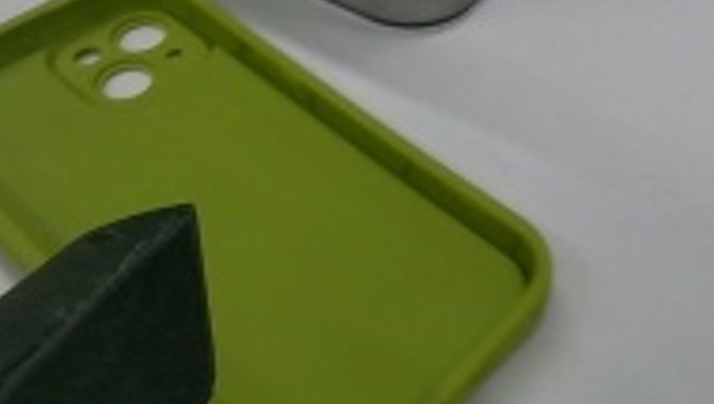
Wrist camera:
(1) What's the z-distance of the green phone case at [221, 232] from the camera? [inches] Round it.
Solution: 8 inches.
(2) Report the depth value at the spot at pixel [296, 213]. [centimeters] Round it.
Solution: 19 centimeters.
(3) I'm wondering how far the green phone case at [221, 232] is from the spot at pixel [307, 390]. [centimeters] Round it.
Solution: 5 centimeters.
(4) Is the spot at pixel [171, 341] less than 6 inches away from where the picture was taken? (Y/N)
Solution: Y.
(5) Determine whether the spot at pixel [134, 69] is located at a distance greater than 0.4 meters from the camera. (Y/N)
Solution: N.
